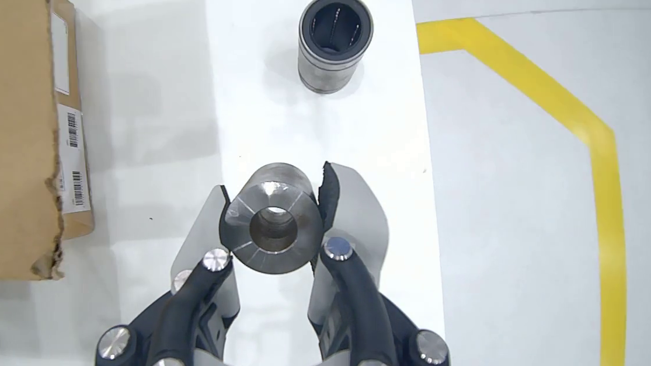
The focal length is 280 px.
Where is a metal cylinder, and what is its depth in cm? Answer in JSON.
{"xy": [336, 27], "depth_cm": 22.2}
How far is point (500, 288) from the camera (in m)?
0.800
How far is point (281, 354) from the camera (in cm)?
27.0
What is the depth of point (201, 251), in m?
0.093
